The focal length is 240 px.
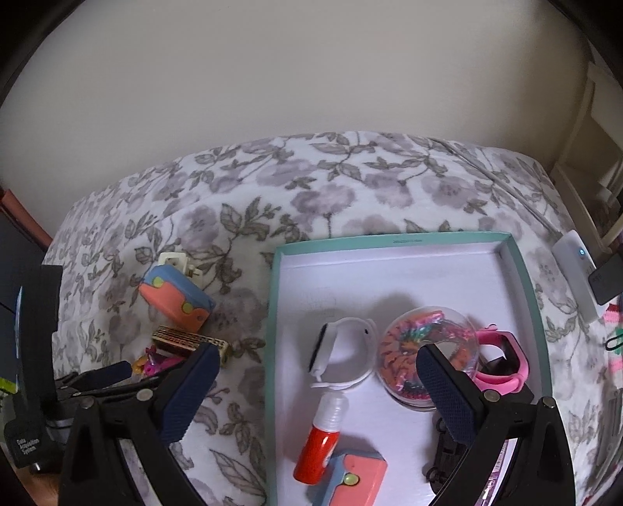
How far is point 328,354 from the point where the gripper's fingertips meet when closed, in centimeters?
2.9

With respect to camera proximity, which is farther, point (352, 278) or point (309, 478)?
point (352, 278)

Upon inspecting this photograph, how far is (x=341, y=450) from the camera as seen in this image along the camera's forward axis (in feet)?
0.457

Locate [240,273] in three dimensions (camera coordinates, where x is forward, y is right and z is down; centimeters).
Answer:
(23.3, -7.6, -0.1)

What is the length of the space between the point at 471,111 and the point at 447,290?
1.048ft

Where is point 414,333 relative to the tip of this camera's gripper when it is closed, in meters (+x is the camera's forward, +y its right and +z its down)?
(0.017, 0.064, 0.003)

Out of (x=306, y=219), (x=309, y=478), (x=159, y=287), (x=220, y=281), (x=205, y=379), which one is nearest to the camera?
(x=205, y=379)

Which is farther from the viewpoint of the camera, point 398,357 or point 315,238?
point 315,238

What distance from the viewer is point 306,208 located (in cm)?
26.0

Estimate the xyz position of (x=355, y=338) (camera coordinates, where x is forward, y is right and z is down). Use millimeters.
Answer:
(185, 32, 51)

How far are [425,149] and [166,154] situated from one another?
486 millimetres

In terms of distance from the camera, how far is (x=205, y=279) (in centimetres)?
23.6

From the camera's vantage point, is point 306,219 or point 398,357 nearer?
point 398,357

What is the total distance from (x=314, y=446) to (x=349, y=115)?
40.9cm

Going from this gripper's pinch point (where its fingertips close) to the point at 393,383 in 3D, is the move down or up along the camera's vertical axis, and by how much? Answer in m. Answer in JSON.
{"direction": "down", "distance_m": 0.032}

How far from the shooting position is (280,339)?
7.43 inches

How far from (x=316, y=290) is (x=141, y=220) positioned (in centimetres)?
31.9

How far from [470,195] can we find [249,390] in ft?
1.051

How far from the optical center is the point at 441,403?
77mm

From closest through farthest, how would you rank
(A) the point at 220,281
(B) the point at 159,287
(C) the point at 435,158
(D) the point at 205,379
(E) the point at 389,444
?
(D) the point at 205,379, (E) the point at 389,444, (B) the point at 159,287, (A) the point at 220,281, (C) the point at 435,158

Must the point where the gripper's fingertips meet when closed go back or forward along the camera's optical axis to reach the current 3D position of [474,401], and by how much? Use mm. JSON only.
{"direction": "back", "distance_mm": 69}

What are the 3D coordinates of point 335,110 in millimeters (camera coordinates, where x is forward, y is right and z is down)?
(308, 30, -254)

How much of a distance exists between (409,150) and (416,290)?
0.216 m

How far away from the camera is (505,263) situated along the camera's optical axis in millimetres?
192

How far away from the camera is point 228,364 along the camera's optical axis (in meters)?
0.191

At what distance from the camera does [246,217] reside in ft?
0.874

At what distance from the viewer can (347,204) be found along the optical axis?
254 millimetres
